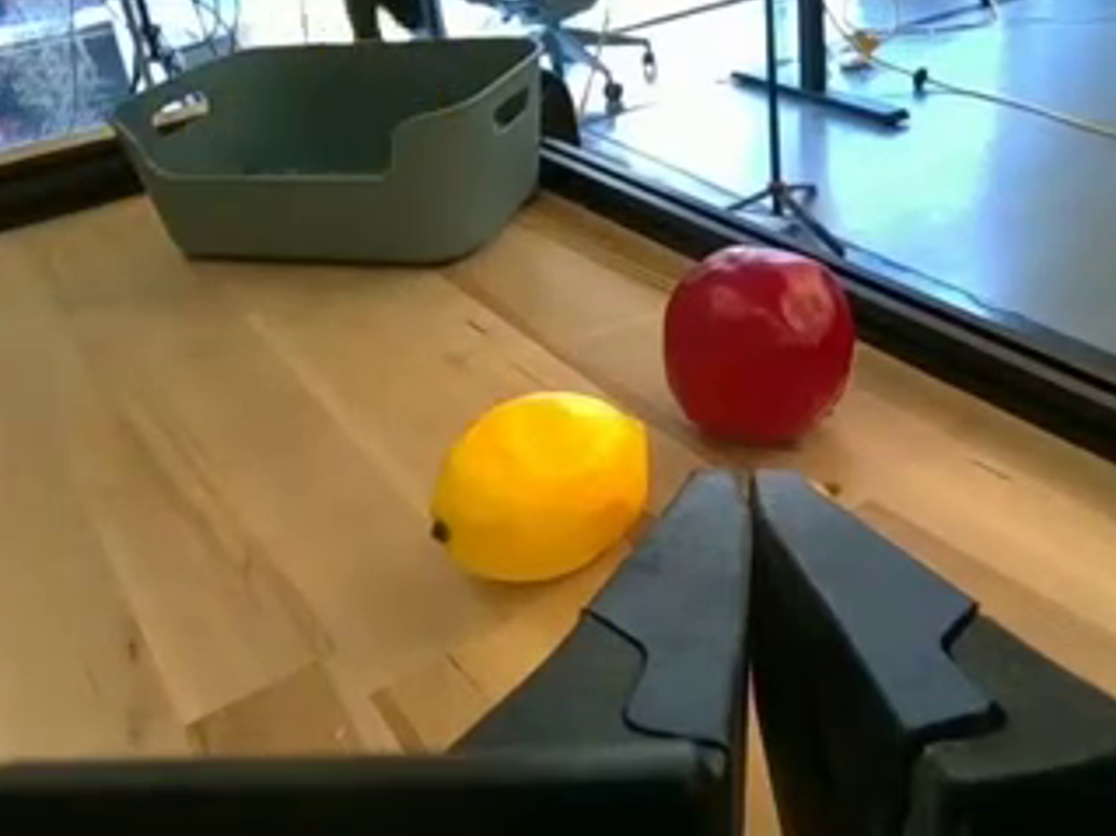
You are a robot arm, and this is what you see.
Set the gripper width for the red fruit @ (760, 337): how wide is it, in centimetres? Format: JSON
Answer: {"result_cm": 6.2}
For this image, determine the depth of the yellow fruit @ (544, 477). Answer in centimetres. Format: JSON
Answer: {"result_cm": 31.8}
The yellow fruit @ (544, 477) less wide than 10 centimeters? Format: JSON
Answer: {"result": true}
What depth would a depth sensor at the camera report for the red fruit @ (760, 337), in centimetres? Format: JSON
Answer: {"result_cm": 36.8}
